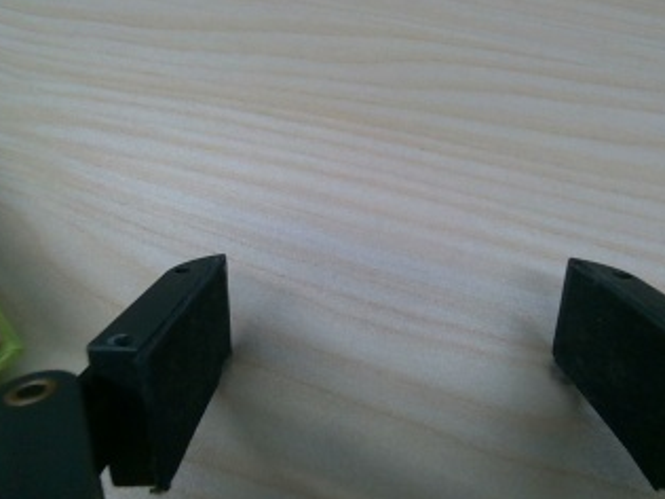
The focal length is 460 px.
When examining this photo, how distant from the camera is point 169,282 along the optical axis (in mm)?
77

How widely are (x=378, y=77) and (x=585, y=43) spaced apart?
75 mm

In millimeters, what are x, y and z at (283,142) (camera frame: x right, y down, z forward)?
(-14, -31, 135)

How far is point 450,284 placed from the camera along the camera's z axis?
0.11 meters

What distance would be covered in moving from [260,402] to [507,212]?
0.08 meters

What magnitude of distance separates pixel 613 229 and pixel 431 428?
72 mm

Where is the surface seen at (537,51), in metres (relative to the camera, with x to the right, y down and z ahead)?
(0.070, -0.067, 0.153)

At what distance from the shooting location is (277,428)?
95 millimetres

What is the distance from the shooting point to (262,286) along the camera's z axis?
0.367 ft

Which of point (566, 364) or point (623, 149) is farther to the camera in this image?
point (623, 149)

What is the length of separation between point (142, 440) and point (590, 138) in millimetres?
138

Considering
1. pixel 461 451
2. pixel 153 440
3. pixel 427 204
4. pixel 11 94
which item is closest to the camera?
pixel 153 440

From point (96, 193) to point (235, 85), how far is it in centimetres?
5.4

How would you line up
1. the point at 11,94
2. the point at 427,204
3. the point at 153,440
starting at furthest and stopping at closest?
the point at 11,94, the point at 427,204, the point at 153,440

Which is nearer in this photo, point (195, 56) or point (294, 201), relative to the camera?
point (294, 201)

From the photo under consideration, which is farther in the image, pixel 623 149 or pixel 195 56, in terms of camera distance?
pixel 195 56

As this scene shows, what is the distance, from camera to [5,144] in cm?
13.7

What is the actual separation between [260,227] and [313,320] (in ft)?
0.10

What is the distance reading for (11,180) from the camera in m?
0.13

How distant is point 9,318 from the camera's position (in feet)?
0.36

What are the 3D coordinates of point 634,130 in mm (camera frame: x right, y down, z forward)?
(91, -36, 134)

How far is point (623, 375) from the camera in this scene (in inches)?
2.73

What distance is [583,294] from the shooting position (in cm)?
7.8
